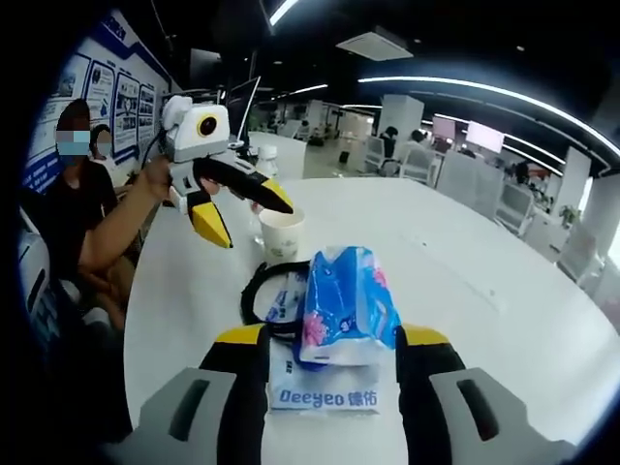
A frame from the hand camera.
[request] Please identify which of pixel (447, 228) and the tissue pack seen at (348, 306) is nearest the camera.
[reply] Comparing pixel (447, 228) and the tissue pack seen at (348, 306), the smaller distance from the camera belongs to the tissue pack seen at (348, 306).
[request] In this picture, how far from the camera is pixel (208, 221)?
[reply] From the viewpoint of this photo, pixel (208, 221) is 143 mm away.
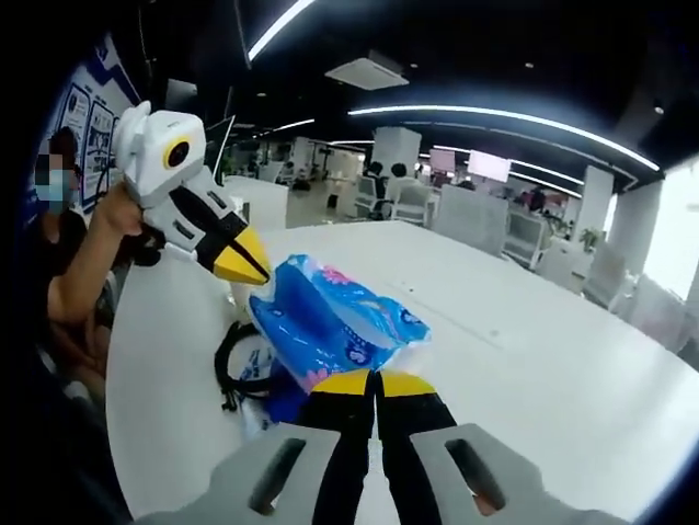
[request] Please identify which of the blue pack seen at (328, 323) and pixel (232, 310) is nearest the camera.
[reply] Comparing the blue pack seen at (328, 323) and pixel (232, 310), the smaller distance from the camera belongs to the blue pack seen at (328, 323).
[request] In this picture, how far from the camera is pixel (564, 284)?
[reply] From the viewpoint of this photo, pixel (564, 284) is 1745 mm away.
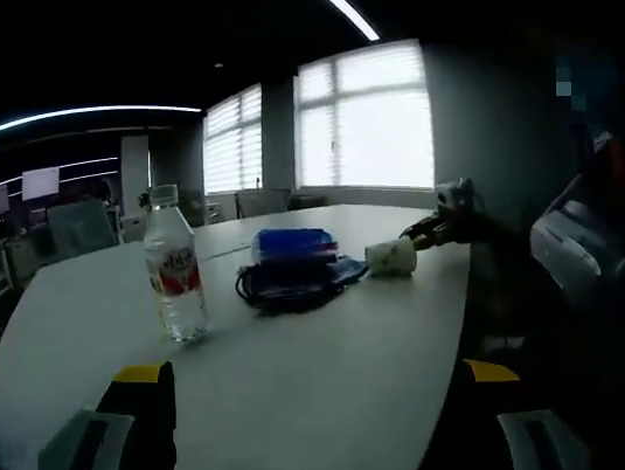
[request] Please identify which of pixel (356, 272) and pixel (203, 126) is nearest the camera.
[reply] Comparing pixel (356, 272) and pixel (203, 126), the smaller distance from the camera belongs to pixel (356, 272).
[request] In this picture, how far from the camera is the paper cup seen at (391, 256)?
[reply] From the viewpoint of this photo, the paper cup seen at (391, 256) is 424 mm away.
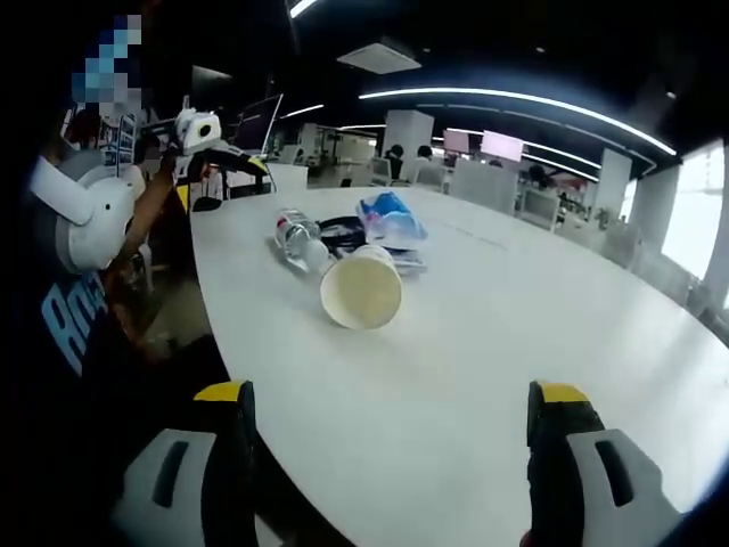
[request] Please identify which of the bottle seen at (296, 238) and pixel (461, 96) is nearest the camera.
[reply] Comparing the bottle seen at (296, 238) and pixel (461, 96), the smaller distance from the camera belongs to the bottle seen at (296, 238).
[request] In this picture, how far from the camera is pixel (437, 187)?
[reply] From the viewpoint of this photo, pixel (437, 187) is 2880 mm away.
